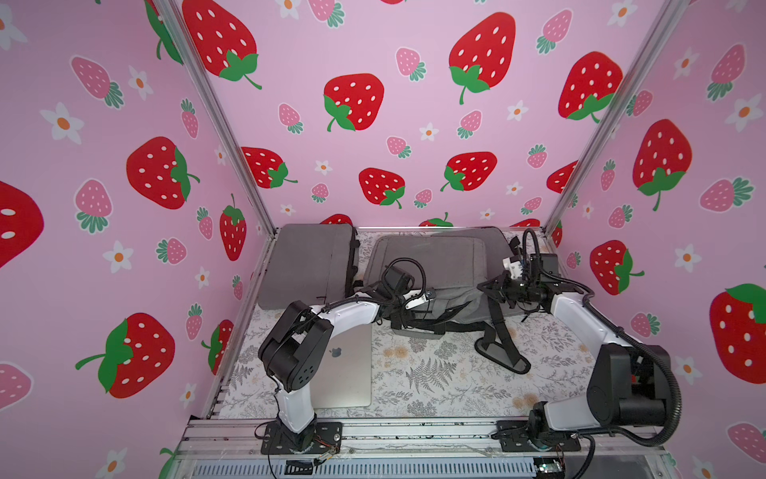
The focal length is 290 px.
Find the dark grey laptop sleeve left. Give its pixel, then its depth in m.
(302, 254), 1.201 m
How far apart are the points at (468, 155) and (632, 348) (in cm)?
76.6
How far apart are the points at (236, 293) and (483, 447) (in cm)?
90.2
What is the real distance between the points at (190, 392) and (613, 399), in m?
0.96
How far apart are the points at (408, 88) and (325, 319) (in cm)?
70.8
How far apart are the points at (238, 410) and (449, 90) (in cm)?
109.0
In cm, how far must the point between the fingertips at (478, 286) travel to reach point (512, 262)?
11.8
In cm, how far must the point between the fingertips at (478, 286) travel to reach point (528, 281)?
15.0
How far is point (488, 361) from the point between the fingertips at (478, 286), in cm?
23.2
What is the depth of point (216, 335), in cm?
90.6
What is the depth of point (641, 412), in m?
0.43
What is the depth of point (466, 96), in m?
0.86
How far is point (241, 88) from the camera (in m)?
0.84
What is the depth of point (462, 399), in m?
0.82
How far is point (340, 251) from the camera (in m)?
1.13
